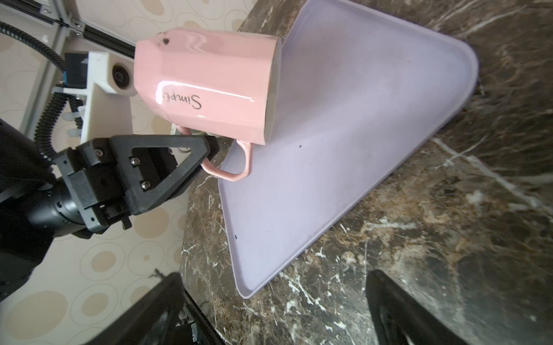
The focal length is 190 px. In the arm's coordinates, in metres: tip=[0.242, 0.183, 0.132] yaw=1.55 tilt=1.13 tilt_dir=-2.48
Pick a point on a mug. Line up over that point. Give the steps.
Mug: at (209, 86)
Spot straight below the gripper: (387, 261)
Gap right in the picture: about -0.039 m
Gap up in the picture: about 0.119 m
Picture right, in the arm's axes = (cos(yaw), sin(yaw)) = (cos(1.55), sin(1.55)) = (0.021, 1.000)
Picture up, in the arm's axes = (-sin(yaw), cos(yaw)) = (-1.000, 0.021)
Move = gap right * picture right + gap up * picture up = -0.039 * (0.021, 1.000) + 0.119 * (-1.000, 0.021) = (-0.120, -0.037) m
New position = tip + move = (0.242, 0.183) + (-0.120, -0.037) = (0.122, 0.146) m
Distance to move = sqrt((-0.120)^2 + (-0.037)^2) = 0.126 m
Lined up before the move (within 0.02 m)? 0.126 >= 0.02, so no
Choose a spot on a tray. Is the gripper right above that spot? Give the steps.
Tray: at (329, 150)
Spot straight below the gripper: (387, 261)
Gap right in the picture: about -0.044 m
Gap up in the picture: about 0.110 m
Picture right, in the arm's axes = (cos(yaw), sin(yaw)) = (cos(1.55), sin(1.55)) = (0.021, 1.000)
Picture up, in the arm's axes = (-sin(yaw), cos(yaw)) = (-1.000, 0.021)
Move = gap right * picture right + gap up * picture up = -0.044 * (0.021, 1.000) + 0.110 * (-1.000, 0.021) = (-0.111, -0.042) m
New position = tip + move = (0.242, 0.183) + (-0.111, -0.042) = (0.131, 0.141) m
Distance to move = sqrt((-0.111)^2 + (-0.042)^2) = 0.119 m
Lined up (within 0.02 m)? 0.119 >= 0.02, so no
